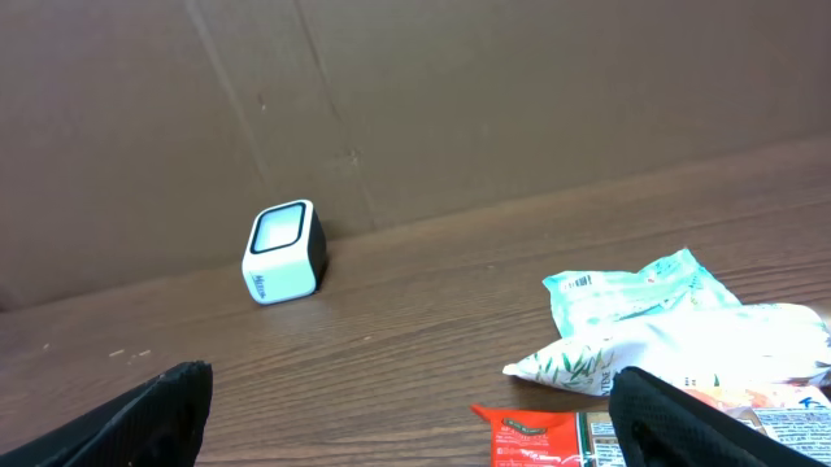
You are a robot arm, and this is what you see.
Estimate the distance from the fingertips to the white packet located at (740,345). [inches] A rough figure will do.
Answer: Approx. 11 inches
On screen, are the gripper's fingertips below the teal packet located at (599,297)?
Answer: Yes
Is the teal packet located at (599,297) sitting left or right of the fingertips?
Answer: Right
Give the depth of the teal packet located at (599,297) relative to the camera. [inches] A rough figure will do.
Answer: Approx. 13 inches
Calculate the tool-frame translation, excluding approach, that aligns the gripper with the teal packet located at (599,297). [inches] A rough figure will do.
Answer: 6 inches to the right / 5 inches down
